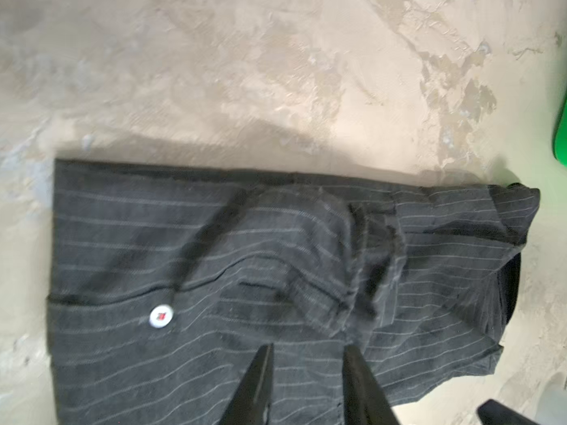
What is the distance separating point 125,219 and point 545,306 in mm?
614

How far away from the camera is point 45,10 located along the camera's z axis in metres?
0.15

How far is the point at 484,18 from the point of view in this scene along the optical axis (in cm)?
26.0

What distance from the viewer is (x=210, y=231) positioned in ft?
0.54

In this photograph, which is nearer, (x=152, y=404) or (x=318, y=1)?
(x=152, y=404)

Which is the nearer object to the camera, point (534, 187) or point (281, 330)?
point (281, 330)

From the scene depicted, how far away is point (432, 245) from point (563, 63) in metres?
0.34

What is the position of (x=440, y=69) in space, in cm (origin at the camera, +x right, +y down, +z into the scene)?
(15.5, -13.1, 24.9)

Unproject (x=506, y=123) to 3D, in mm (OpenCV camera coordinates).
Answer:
(273, -101, 303)

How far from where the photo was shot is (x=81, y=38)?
0.15 metres

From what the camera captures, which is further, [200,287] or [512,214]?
[512,214]

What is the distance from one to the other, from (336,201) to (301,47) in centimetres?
11.5

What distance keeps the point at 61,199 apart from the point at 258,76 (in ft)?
0.43

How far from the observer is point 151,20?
163 millimetres

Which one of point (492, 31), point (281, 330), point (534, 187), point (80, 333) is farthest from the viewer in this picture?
point (534, 187)

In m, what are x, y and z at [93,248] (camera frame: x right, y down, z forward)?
(-0.100, 0.018, 0.157)

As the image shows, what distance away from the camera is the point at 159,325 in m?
0.17

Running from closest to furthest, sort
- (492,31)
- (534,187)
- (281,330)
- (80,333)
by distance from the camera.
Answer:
(80,333) → (281,330) → (492,31) → (534,187)

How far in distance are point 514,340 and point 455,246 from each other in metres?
0.30

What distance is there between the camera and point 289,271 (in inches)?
7.07

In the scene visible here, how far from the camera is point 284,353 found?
185 mm

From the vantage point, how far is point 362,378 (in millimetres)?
75

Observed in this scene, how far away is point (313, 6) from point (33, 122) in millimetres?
185
